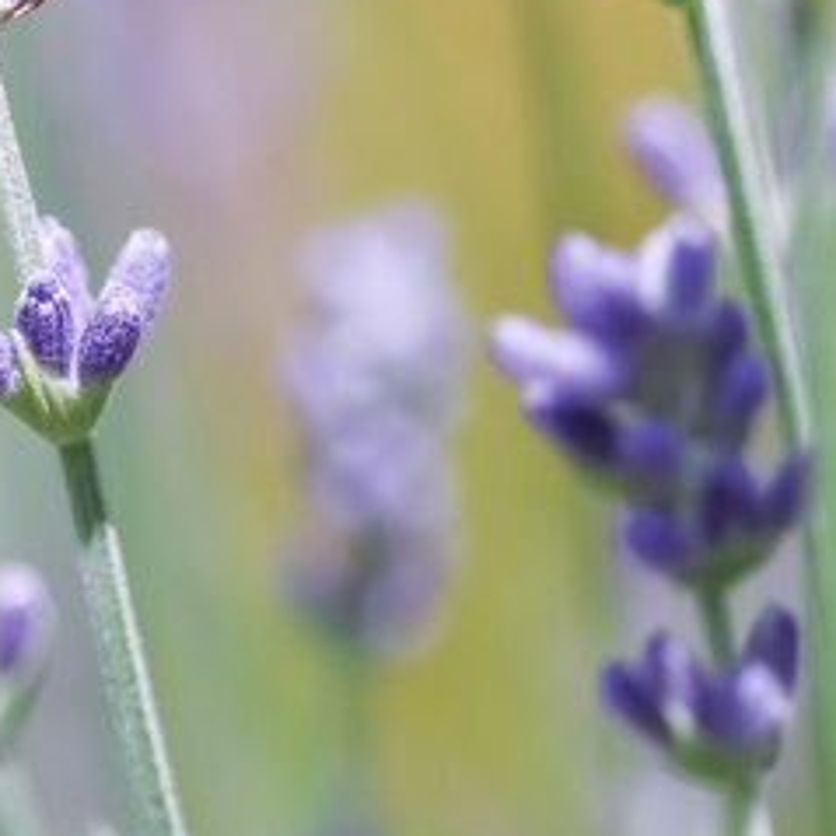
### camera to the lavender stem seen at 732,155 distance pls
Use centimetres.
about 22.8 centimetres

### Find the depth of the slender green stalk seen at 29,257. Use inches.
about 8.7 inches

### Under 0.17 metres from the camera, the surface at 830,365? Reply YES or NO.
NO

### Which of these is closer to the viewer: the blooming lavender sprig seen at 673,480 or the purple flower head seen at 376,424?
the blooming lavender sprig

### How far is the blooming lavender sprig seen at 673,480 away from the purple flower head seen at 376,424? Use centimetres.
about 10.5 centimetres

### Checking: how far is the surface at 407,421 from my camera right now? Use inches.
about 13.4 inches

